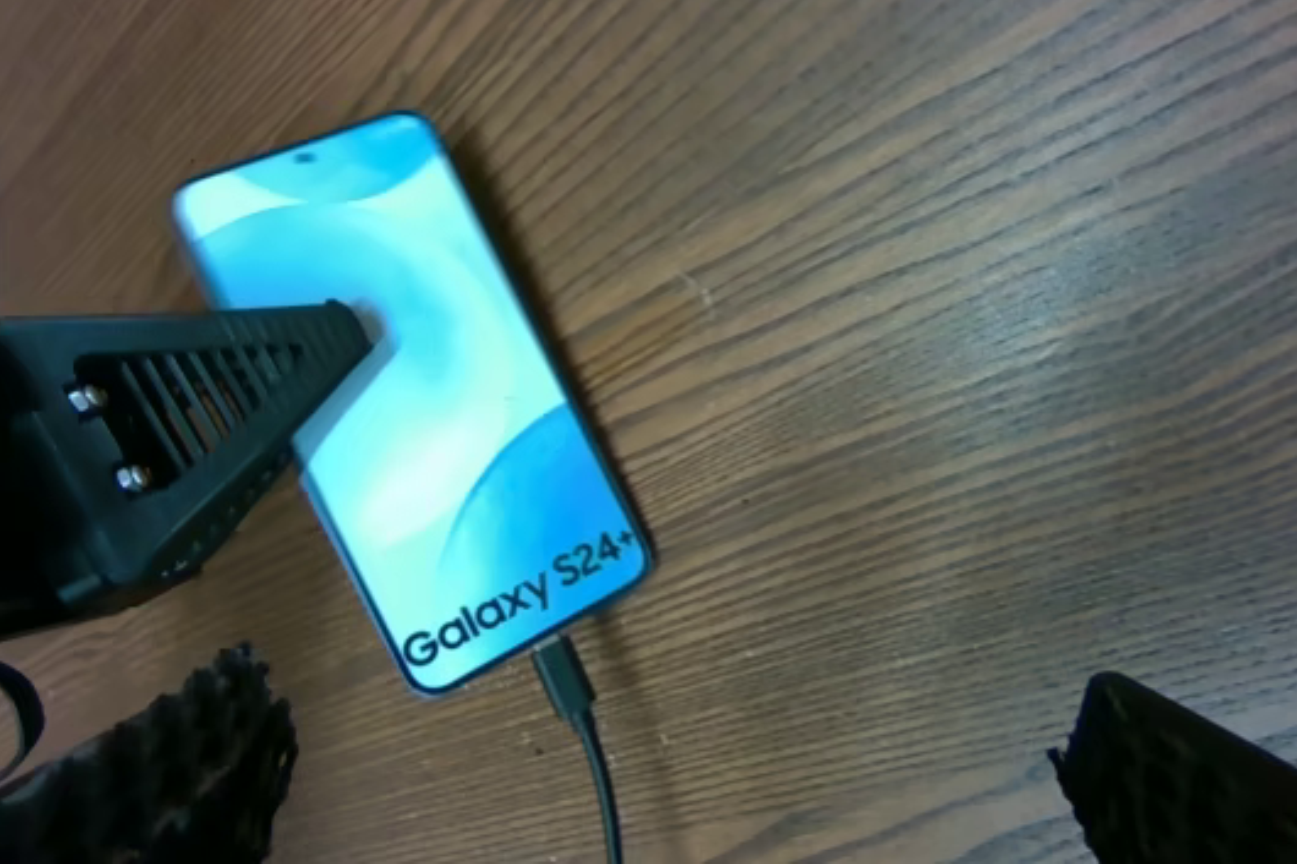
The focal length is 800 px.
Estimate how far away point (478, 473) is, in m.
0.227
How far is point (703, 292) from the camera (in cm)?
22.6
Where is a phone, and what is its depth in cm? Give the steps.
Position in the image: (468, 498)
Edges: (286, 151), (540, 636)
Span in pixels = sqrt((540 - 286)^2 + (636 - 151)^2) = 547 px
Real span ≈ 15.5 cm
Depth = focal length * real span / span in pixels = 800 * 15.5 / 547 = 22.7 cm
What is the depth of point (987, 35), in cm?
18.7
